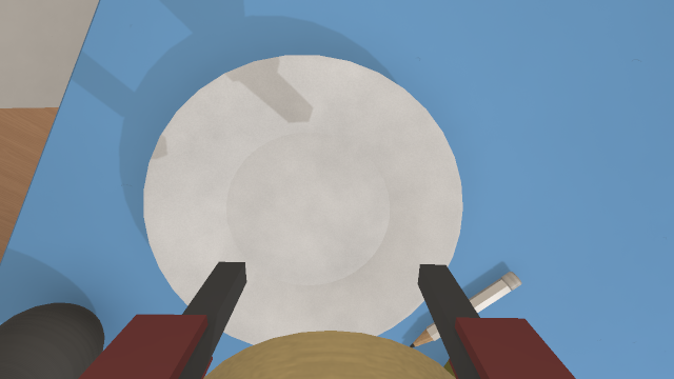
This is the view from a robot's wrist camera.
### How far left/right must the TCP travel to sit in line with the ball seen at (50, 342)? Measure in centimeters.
left: 15.6

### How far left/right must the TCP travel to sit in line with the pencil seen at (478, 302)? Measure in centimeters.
right: 10.3

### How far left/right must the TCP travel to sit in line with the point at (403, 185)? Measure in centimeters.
right: 4.4

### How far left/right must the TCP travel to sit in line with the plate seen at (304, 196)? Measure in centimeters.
left: 1.8

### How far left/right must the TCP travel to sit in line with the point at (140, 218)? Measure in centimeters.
left: 12.3

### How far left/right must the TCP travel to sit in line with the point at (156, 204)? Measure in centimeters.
left: 9.9

